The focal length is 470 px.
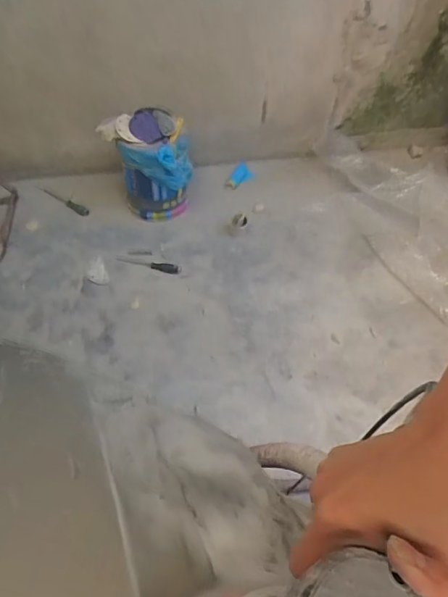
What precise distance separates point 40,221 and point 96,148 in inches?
14.28

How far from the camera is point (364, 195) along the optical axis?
194.9 cm

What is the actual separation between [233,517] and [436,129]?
86.80 inches

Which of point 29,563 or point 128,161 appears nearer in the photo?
point 29,563

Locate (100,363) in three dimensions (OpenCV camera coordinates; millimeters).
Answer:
(-395, 208, 1510)

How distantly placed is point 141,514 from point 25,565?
93mm

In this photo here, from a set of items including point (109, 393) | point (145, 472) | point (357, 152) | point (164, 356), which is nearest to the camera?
point (145, 472)

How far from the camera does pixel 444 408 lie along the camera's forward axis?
281 millimetres

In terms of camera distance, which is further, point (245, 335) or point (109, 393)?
point (245, 335)

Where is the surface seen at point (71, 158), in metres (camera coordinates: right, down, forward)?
(-0.662, -0.608, 2.047)

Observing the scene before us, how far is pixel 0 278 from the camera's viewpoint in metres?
1.71

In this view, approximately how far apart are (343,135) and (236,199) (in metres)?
0.56

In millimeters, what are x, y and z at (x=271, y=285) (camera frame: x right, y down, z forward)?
(173, -49, 1722)

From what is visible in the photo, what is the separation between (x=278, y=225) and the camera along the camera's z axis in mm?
1920

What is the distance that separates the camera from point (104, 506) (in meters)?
0.40

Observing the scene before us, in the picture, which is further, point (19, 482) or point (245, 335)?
point (245, 335)

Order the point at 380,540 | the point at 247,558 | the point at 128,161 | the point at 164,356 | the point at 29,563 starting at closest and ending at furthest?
the point at 380,540 < the point at 29,563 < the point at 247,558 < the point at 164,356 < the point at 128,161

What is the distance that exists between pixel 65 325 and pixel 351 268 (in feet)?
3.42

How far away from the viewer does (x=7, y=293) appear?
63.92 inches

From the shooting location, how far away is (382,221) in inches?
73.46

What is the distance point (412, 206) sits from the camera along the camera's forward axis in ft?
6.28

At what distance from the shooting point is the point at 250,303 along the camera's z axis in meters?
1.66
